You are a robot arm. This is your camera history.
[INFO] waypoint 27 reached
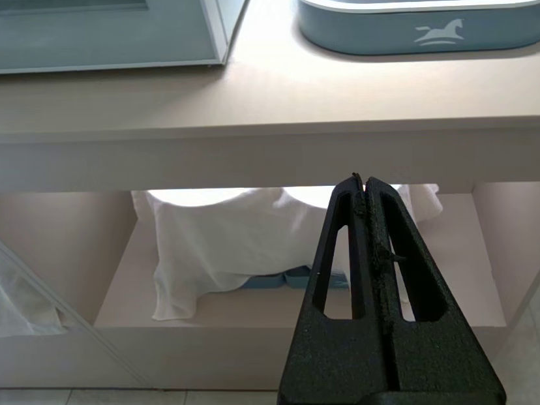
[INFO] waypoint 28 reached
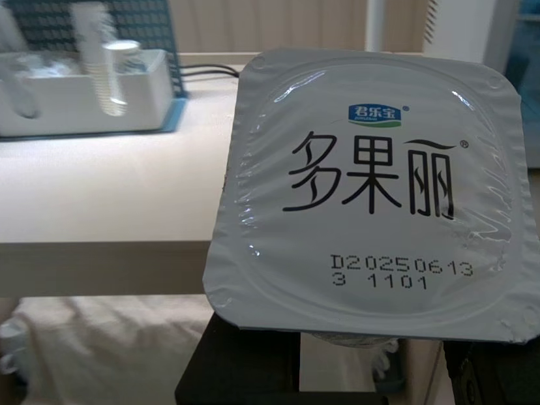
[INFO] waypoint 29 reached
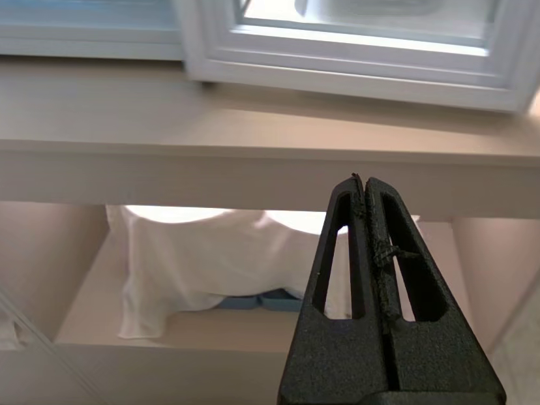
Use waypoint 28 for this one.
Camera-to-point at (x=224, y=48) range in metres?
~1.090 meters
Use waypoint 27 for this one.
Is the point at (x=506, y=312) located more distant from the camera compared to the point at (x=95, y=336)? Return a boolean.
false
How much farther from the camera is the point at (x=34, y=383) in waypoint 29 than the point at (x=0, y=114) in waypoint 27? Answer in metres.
0.494 meters
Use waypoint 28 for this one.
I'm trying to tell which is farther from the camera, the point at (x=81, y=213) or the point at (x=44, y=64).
the point at (x=44, y=64)
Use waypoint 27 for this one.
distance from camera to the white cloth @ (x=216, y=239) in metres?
~0.782 meters
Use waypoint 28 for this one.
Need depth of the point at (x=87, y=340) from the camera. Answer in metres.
~0.860 meters
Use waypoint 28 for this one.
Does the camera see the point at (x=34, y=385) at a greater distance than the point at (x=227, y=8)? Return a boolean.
false
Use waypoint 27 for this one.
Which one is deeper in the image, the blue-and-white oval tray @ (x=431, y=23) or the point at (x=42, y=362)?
the point at (x=42, y=362)
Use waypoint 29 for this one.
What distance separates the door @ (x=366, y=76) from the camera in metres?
~0.434 meters
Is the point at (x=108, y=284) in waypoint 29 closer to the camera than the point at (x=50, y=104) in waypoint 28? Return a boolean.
false
